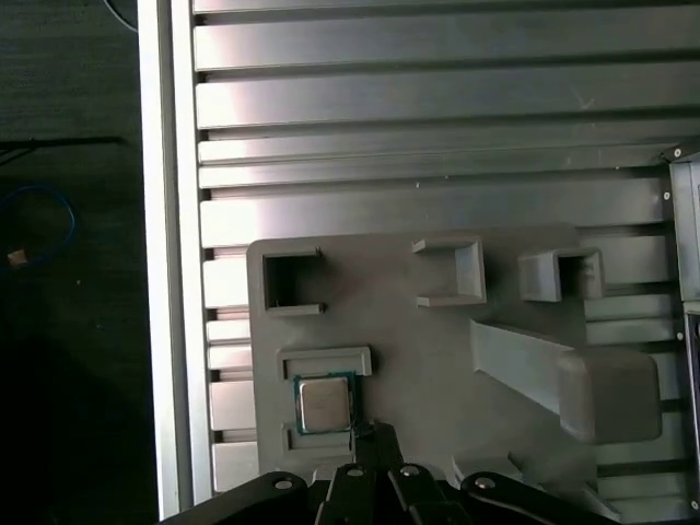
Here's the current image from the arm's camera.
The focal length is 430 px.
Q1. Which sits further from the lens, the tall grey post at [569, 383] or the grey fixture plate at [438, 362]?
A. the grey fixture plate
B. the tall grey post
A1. A

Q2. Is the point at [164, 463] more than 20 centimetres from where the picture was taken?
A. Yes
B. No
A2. A

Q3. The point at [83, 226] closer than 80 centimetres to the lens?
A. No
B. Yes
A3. A

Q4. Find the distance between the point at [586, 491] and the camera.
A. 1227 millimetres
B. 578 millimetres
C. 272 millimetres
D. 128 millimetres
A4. C

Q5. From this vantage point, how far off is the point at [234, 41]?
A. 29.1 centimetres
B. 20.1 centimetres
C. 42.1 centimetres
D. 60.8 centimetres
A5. A

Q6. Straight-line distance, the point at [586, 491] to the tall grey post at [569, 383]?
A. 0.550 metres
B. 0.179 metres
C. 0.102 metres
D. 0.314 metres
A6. B

